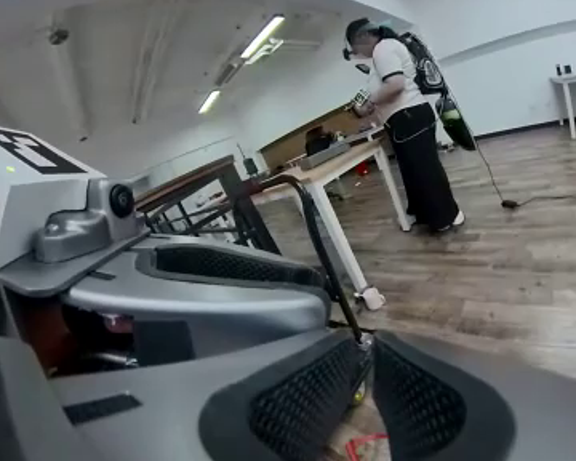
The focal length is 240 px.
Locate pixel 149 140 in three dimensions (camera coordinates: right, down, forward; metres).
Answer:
(-3.524, -2.137, 5.695)

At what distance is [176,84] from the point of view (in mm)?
4863

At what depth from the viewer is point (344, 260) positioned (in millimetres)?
1283

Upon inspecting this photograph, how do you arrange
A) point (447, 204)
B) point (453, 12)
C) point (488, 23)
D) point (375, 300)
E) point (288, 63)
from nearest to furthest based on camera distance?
point (375, 300), point (447, 204), point (488, 23), point (453, 12), point (288, 63)

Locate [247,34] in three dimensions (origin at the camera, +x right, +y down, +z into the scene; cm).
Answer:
(-94.7, -349.3, 371.6)

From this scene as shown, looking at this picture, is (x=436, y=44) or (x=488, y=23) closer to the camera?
(x=488, y=23)

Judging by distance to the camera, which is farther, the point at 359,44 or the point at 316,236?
the point at 359,44

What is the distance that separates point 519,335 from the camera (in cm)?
59.2

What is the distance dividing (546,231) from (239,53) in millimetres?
4979

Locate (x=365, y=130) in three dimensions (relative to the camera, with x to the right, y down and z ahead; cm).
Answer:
(142.0, -193.4, 419.6)

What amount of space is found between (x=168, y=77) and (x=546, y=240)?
618.5 centimetres

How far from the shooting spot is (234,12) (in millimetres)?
3071

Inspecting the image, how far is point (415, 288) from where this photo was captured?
1149 mm

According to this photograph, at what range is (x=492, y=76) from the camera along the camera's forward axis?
2263 millimetres

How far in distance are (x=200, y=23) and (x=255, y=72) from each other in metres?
2.644

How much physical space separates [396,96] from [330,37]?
3938 millimetres

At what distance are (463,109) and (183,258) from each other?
4377 mm

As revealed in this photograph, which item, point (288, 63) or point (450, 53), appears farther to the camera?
point (288, 63)

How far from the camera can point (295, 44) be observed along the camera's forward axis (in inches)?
147.79

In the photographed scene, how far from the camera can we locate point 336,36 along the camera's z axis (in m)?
3.678

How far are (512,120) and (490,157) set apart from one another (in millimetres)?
1249

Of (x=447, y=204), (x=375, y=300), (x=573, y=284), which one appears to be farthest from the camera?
(x=447, y=204)

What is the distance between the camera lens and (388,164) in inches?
60.17
